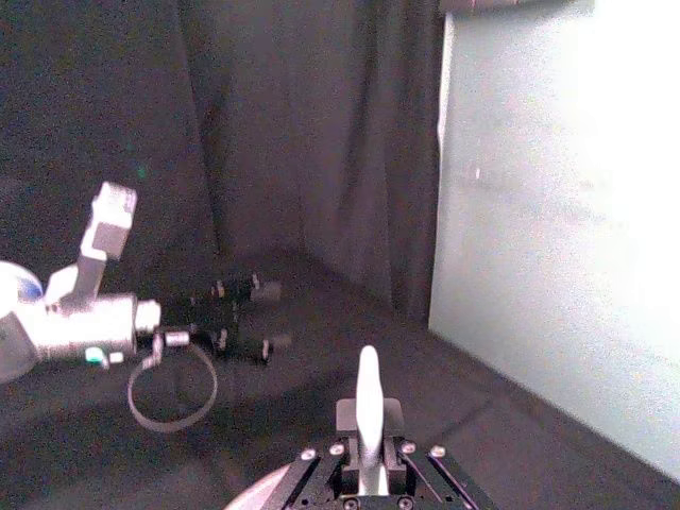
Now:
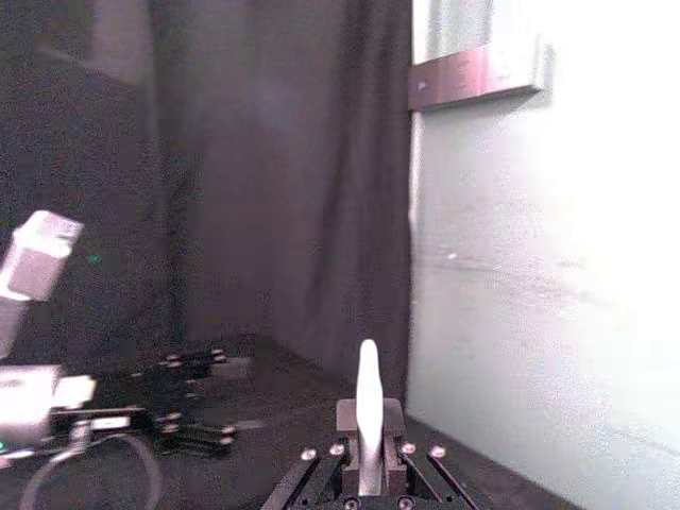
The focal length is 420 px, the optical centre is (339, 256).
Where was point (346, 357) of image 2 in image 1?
[373, 270]
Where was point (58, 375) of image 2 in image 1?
[135, 302]
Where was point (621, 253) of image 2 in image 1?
[643, 177]
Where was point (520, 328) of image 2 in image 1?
[537, 246]
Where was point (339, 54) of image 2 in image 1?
out of view
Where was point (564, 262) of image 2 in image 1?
[586, 185]
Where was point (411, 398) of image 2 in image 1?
[434, 307]
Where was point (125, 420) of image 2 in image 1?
[188, 335]
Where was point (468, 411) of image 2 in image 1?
[484, 318]
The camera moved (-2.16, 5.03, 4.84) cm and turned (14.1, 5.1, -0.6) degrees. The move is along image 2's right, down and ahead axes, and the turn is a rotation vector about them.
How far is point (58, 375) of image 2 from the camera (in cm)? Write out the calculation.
In image 1: (135, 302)
Lens distortion: small
Corrected for the turn = (135, 302) rotated by (-14.1, -5.1, 0.6) degrees = (71, 415)
Disparity in y = 415 − 375 = 40 px
Pixels from centre = 415 − 256 = 159 px
Depth = (focal length × move down − pixels from centre × move ahead) / disparity = (420 × 5.03 − 159 × 4.84) / 40 = (2112.6 − 769.56) / 40 = 1343.04 / 40 = 33.6 cm
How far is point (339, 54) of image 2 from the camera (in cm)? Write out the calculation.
In image 1: out of view, so can't triangulate
Depth by eye ≈ 82.8 cm
